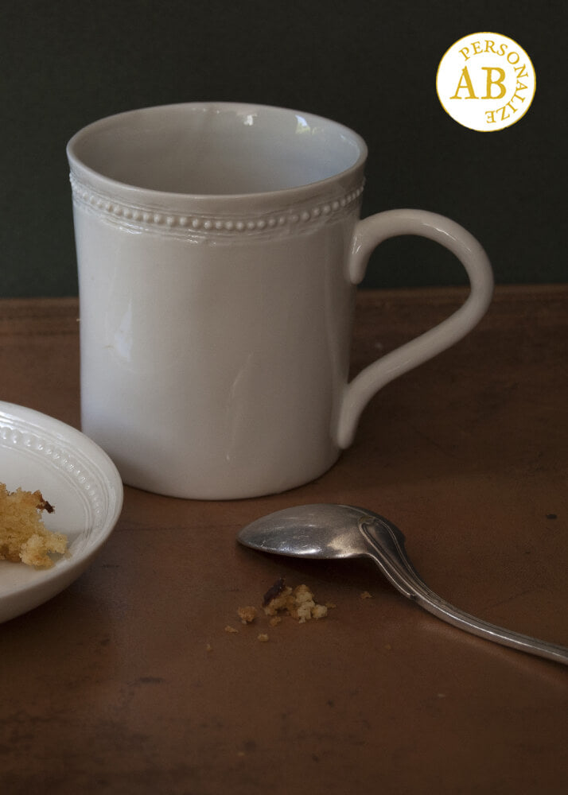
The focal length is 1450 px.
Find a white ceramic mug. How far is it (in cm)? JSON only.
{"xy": [233, 293], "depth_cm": 39.7}
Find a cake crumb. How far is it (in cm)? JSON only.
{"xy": [294, 603], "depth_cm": 38.4}
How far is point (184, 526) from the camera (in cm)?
41.5
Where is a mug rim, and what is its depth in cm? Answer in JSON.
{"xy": [209, 196], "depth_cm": 38.4}
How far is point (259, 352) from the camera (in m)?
0.406
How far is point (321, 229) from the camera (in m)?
0.400
